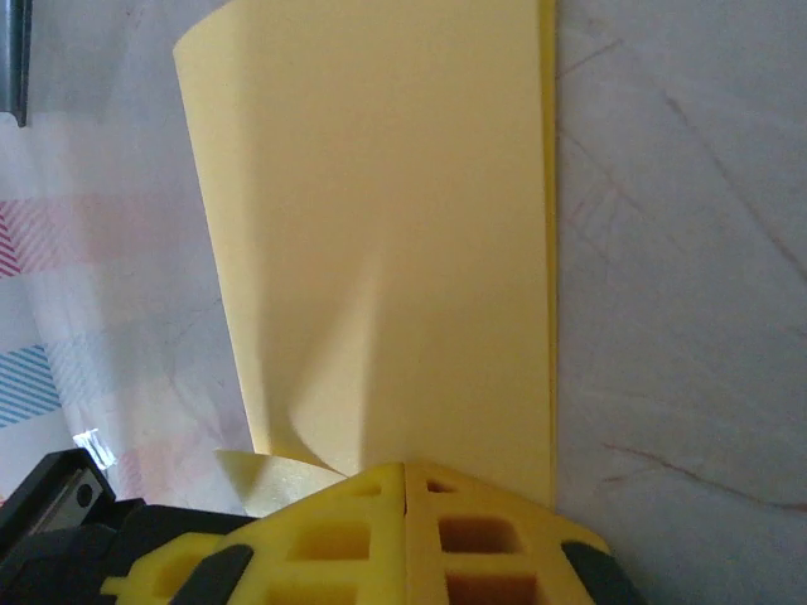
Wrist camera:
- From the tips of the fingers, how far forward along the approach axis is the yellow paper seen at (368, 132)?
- 15 millimetres ahead.
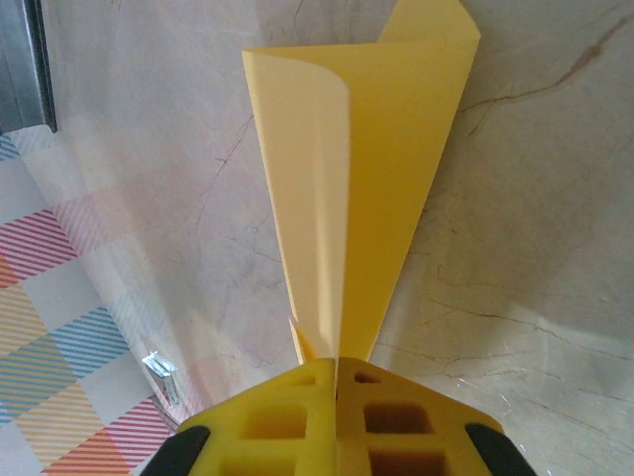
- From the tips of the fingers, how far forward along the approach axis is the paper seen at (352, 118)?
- 10 millimetres ahead.
